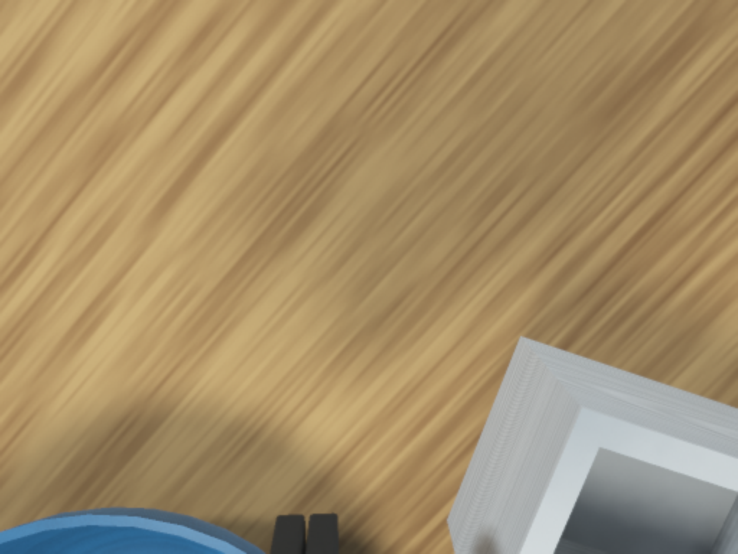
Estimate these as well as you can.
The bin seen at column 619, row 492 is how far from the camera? 21.6 cm.
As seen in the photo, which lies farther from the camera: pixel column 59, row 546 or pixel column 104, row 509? Pixel column 59, row 546.
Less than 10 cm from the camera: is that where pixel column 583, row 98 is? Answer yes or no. No.
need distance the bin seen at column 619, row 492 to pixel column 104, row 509 15.7 cm.
